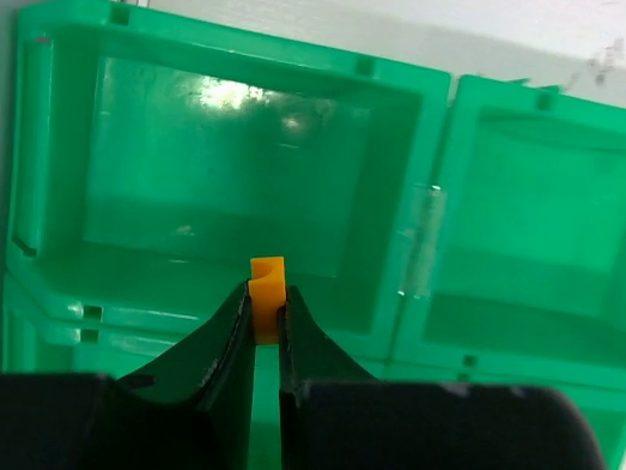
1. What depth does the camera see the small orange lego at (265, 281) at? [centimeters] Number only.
13.1
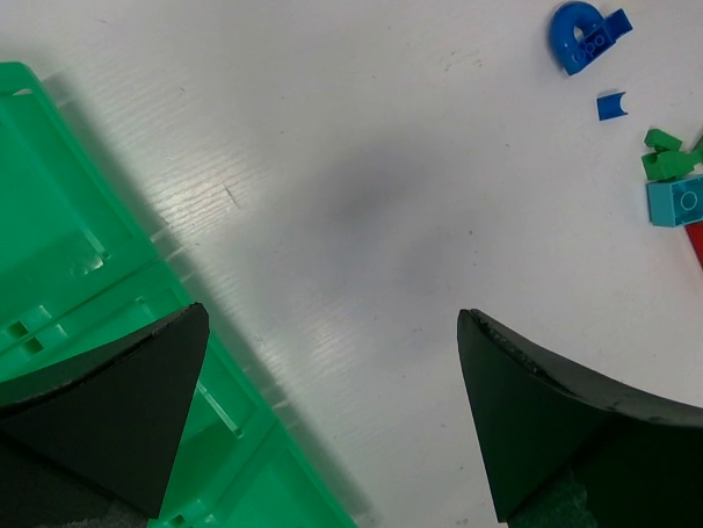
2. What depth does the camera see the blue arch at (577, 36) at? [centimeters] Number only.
30.5
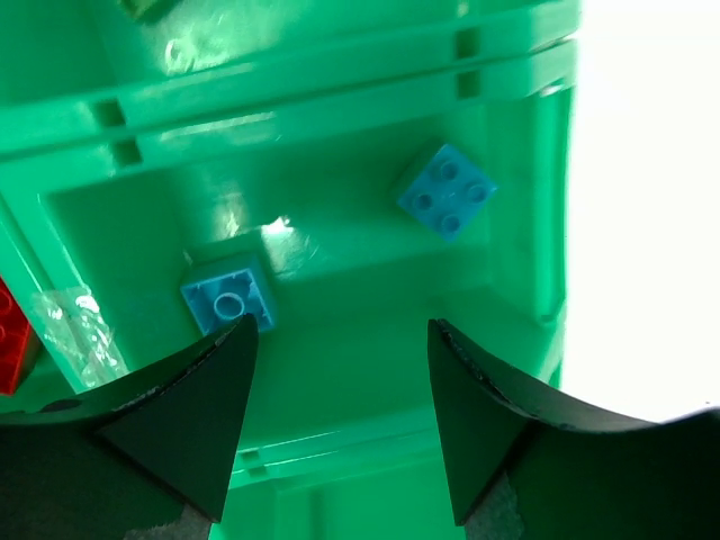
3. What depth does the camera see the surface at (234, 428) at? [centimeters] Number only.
12.5
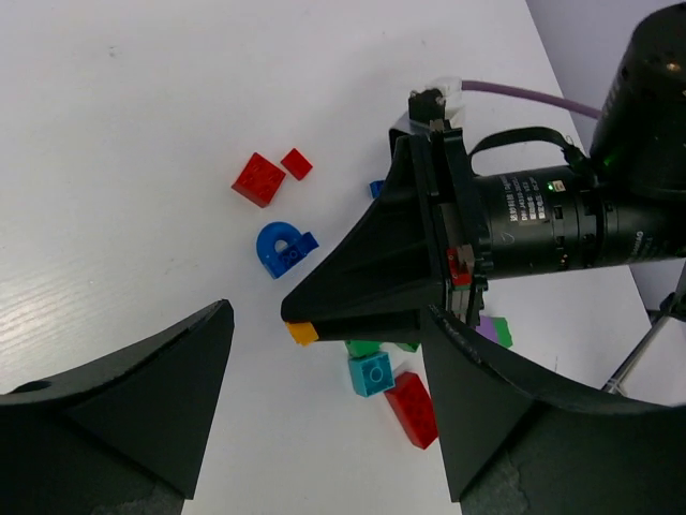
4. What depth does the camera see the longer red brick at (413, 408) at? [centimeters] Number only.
38.5
